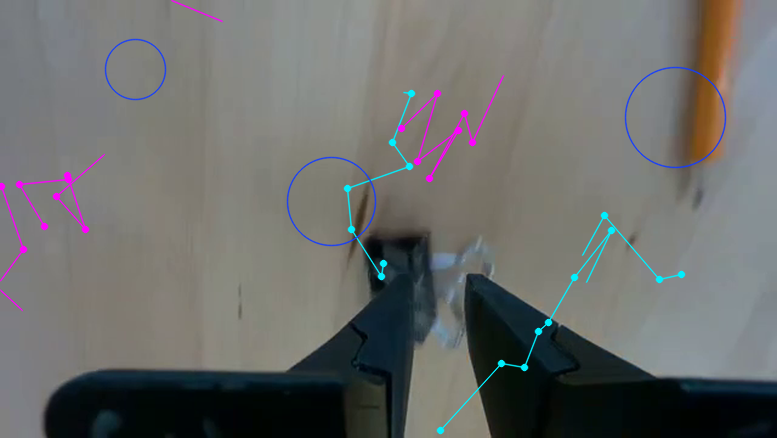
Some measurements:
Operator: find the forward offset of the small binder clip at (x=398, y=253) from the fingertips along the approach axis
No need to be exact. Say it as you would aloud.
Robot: Two centimetres.
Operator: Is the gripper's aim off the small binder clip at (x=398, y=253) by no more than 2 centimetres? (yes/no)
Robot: Yes.
